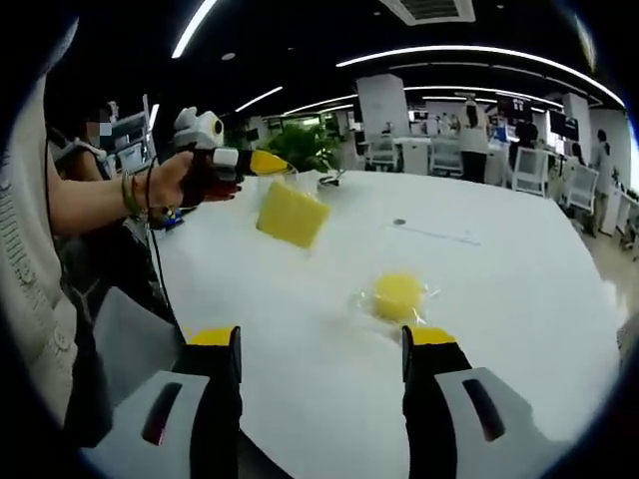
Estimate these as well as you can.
- What's the actual width across the yellow silicone block at [294, 217]?
A: 4.0 cm B: 8.0 cm
- B
